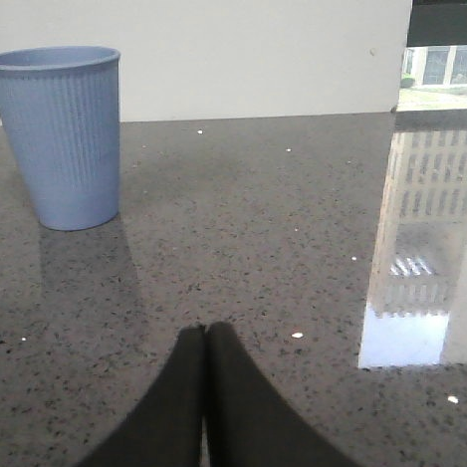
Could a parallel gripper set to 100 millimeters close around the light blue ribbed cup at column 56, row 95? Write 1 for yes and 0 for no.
1
